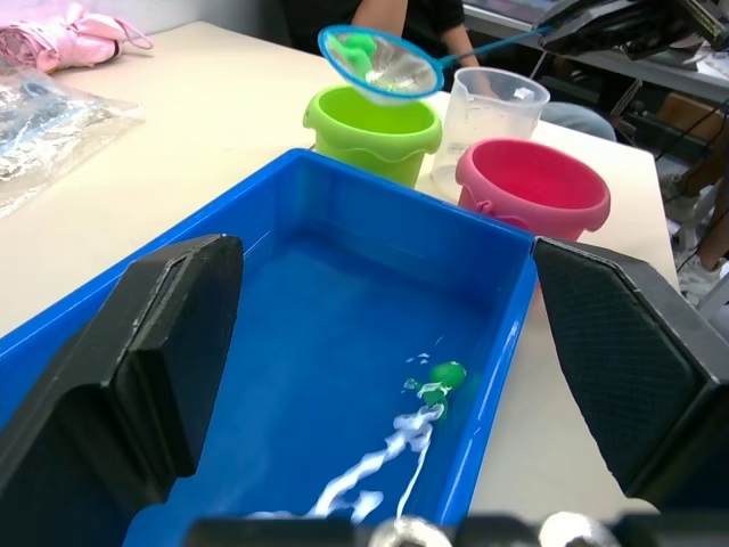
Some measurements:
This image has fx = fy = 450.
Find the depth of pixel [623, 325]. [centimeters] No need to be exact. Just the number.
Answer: 7
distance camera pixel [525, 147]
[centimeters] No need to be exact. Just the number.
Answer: 38
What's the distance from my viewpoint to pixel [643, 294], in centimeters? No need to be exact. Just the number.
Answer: 7
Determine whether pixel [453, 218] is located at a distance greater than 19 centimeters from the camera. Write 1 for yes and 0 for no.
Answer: 1
